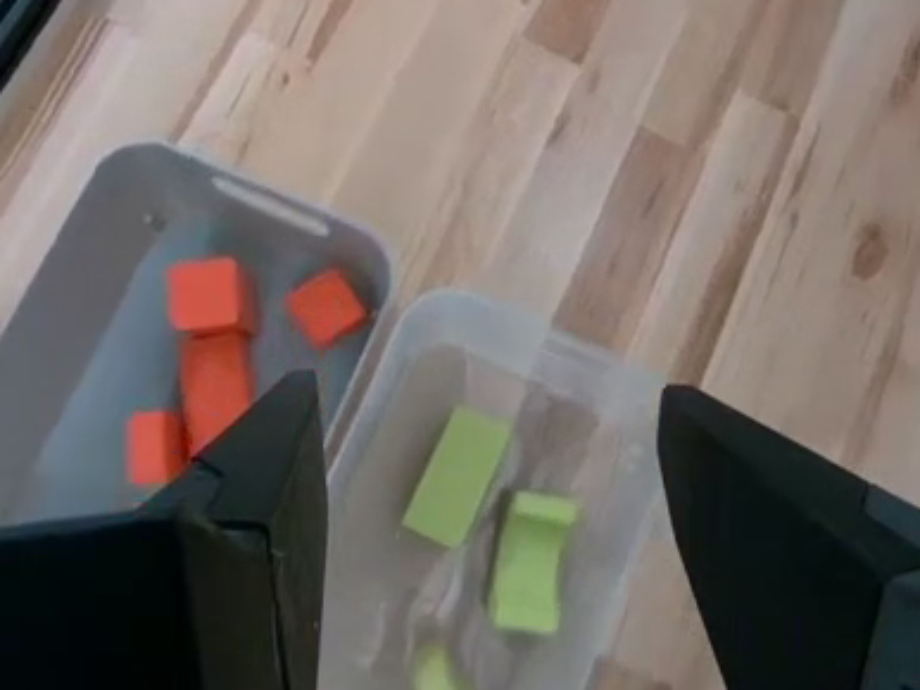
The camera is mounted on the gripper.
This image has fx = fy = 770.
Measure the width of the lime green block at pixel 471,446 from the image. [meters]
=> 0.031 meters.
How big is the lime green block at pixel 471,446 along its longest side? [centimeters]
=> 6.4 centimeters.
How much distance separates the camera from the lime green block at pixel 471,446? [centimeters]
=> 37.7 centimeters.
